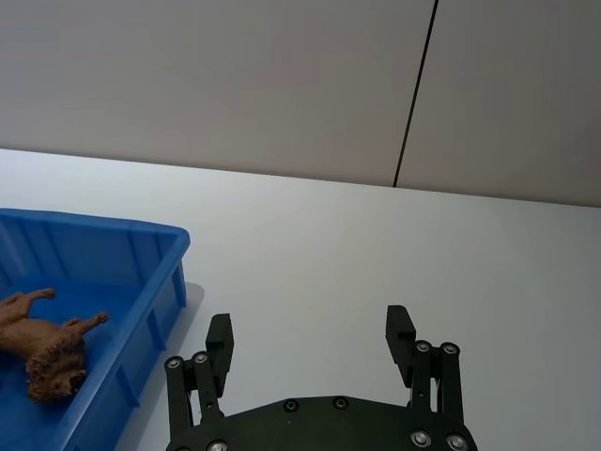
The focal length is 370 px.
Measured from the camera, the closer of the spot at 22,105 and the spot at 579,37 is the spot at 579,37.
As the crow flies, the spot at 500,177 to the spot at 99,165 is 58 cm.
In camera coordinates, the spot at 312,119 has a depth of 50 cm.
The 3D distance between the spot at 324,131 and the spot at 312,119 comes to 2 cm.
